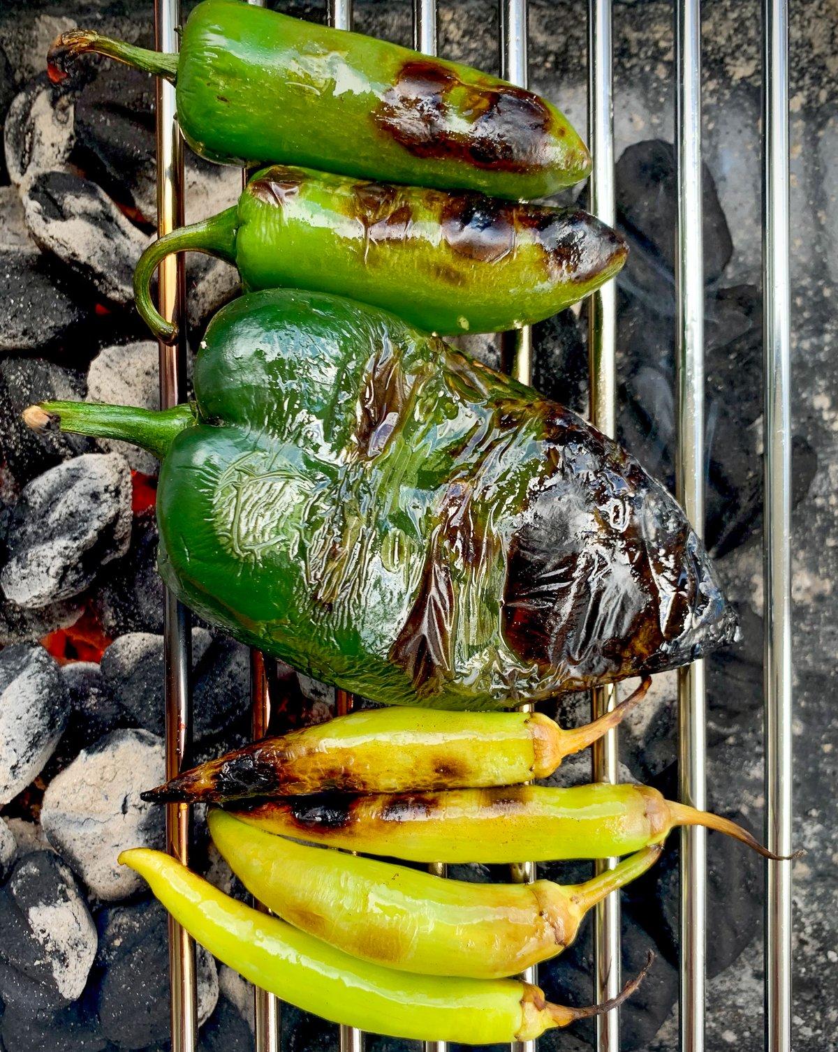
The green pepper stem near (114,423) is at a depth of 242 millimeters.
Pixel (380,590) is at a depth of 234 millimeters.
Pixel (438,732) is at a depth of 240 millimeters.
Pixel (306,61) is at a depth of 231 millimeters.
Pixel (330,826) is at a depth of 243 millimeters.
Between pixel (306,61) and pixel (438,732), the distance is 137 millimeters.
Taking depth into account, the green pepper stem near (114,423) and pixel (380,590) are 65 millimeters apart.
